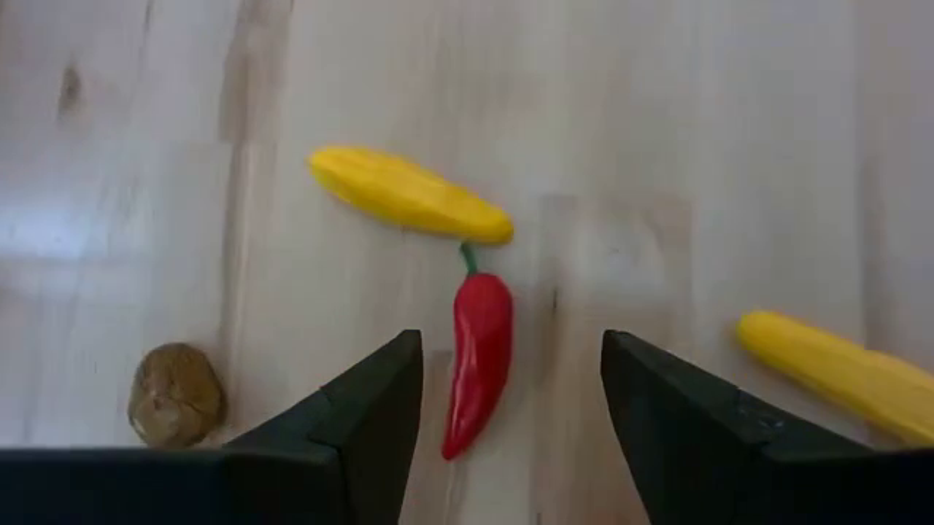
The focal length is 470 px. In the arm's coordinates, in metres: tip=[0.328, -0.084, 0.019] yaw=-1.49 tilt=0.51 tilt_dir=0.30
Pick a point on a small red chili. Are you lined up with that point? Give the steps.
Small red chili: pixel (485, 299)
Going straight down, the gripper lands at: (517, 347)
Error right in the picture ≈ -0.008 m
Error up in the picture ≈ 0.013 m
Picture right, in the arm's axes = (cos(yaw), sin(yaw)) = (cos(-1.49), sin(-1.49)) = (0.081, -0.997)
Picture up, in the arm's axes = (-sin(yaw), cos(yaw)) = (0.997, 0.081)
Move = error right × picture right + error up × picture up = -0.008 × (0.081, -0.997) + 0.013 × (0.997, 0.081) = (0.012, 0.009) m
New position = tip + move = (0.328, -0.084) + (0.012, 0.009) = (0.340, -0.075) m
Length of the move = √(0.012² + 0.009²) = 0.015 m
Lined up (within 0.02 m)? 0.015 < 0.02, so yes
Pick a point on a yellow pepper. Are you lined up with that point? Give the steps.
Yellow pepper: pixel (371, 177)
Going straight down, the gripper lands at: (517, 347)
Error right in the picture ≈ -0.039 m
Error up in the picture ≈ 0.047 m
Picture right, in the arm's axes = (cos(yaw), sin(yaw)) = (cos(-1.49), sin(-1.49)) = (0.081, -0.997)
Picture up, in the arm's axes = (-sin(yaw), cos(yaw)) = (0.997, 0.081)
Move = error right × picture right + error up × picture up = -0.039 × (0.081, -0.997) + 0.047 × (0.997, 0.081) = (0.044, 0.043) m
New position = tip + move = (0.328, -0.084) + (0.044, 0.043) = (0.372, -0.041) m
Length of the move = √(0.044² + 0.043²) = 0.062 m
Lined up (within 0.02 m)? 0.062 ≥ 0.02, so no
